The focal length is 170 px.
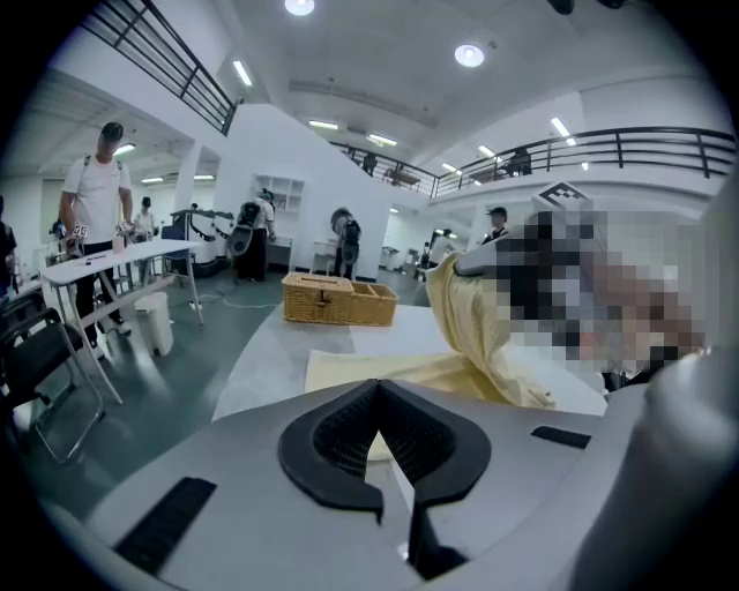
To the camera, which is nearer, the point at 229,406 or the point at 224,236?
the point at 229,406

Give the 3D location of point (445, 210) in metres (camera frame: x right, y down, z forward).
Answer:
(2.034, -2.420, 4.595)

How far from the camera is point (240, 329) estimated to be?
1421 mm

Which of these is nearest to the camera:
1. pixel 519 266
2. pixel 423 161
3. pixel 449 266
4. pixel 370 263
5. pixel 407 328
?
pixel 519 266

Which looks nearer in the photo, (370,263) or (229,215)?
(229,215)

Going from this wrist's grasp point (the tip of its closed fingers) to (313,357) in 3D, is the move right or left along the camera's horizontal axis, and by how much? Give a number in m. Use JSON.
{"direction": "left", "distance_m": 0.113}

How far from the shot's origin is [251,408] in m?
0.182

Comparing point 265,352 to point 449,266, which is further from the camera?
point 265,352

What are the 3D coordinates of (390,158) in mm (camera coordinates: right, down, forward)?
(503, -4293, 4718)

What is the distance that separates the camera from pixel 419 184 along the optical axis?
17.798ft

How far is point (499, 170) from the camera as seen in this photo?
3019 mm

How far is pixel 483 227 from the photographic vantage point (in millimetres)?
3323

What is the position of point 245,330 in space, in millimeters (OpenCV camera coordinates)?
(-1233, 352, 1424)

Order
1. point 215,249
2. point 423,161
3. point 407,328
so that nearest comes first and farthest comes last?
point 407,328, point 215,249, point 423,161

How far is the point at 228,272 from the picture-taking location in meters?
2.608

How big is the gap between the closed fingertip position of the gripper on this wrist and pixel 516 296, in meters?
0.175

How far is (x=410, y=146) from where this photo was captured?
6542 mm

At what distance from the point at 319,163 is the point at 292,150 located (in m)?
0.629

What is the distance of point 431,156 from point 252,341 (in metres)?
8.180

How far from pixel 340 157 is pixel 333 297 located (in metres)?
4.005

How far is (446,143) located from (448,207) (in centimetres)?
294.1

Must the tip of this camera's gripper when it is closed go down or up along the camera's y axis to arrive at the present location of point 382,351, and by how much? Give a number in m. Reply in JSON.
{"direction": "down", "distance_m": 0.078}

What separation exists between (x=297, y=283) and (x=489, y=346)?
400 mm

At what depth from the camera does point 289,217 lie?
3.175 metres

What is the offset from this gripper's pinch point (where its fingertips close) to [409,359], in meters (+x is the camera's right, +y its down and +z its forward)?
(0.060, 0.077, 0.219)

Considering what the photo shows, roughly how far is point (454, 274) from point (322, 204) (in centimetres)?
381.5

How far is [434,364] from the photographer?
0.326 meters
